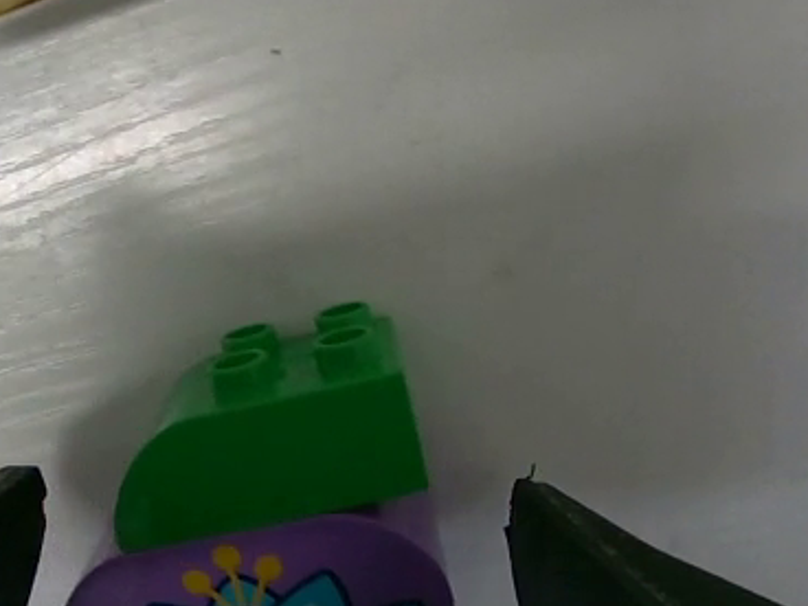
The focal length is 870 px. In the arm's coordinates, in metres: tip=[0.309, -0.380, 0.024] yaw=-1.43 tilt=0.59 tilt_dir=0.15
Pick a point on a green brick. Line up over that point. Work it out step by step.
Green brick: at (284, 429)
Where the gripper would land: (270, 495)
Gap right in the image ≈ 0.003 m
Gap up in the image ≈ 0.020 m
Image right, in the arm's axes = (cos(yaw), sin(yaw)) = (cos(-1.43), sin(-1.43)) = (0.140, -0.990)
Image up, in the arm's axes = (-sin(yaw), cos(yaw)) = (0.990, 0.140)
Move = gap right × image right + gap up × image up = 0.003 × (0.140, -0.990) + 0.020 × (0.990, 0.140) = (0.020, 0.000) m
Target = tip + move = (0.309, -0.380) + (0.020, 0.000) = (0.329, -0.380) m
Distance to move = √(0.020² + 0.000²) = 0.02000 m
Lined up before the move (within 0.02 m)? 0.02000 ≥ 0.02, so no
